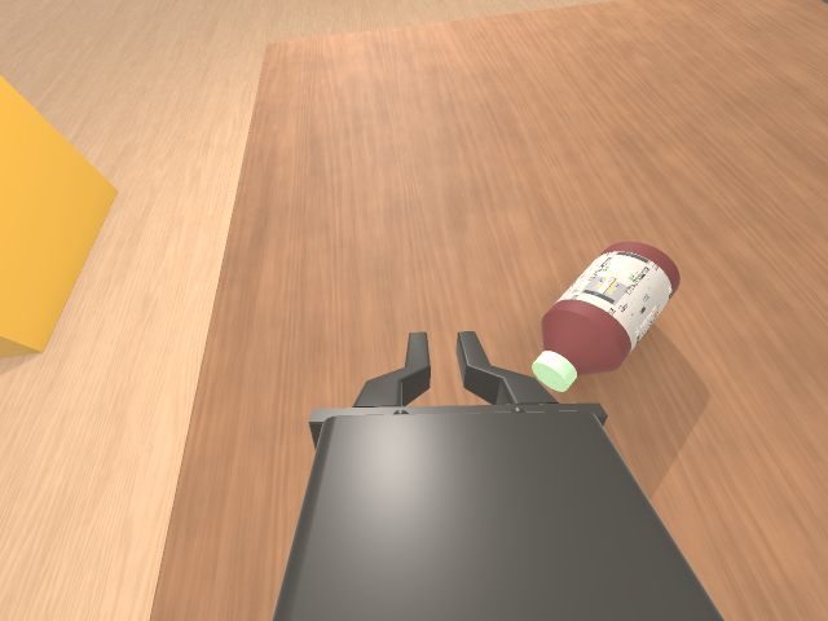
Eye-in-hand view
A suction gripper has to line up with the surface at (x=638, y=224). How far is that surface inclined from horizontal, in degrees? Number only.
0
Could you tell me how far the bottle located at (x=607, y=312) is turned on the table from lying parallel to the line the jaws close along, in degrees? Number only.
43
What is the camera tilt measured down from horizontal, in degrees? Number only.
60
